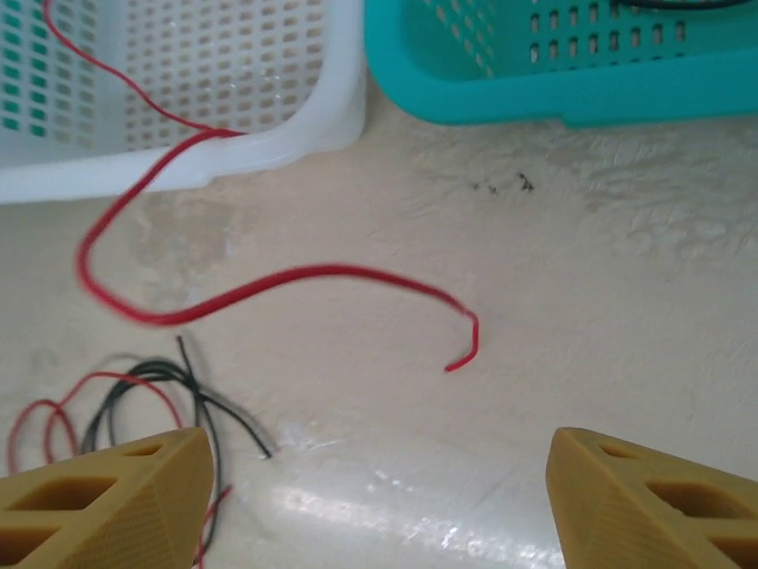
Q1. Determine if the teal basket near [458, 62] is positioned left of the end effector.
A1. No

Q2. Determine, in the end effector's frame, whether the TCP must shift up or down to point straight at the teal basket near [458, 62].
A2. Up

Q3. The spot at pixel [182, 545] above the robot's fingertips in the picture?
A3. No

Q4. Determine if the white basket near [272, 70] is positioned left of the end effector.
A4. Yes

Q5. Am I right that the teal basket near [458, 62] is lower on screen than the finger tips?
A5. No

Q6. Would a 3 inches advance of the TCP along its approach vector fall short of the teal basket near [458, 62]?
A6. Yes

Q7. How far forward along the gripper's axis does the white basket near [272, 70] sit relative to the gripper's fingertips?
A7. 9.4 inches

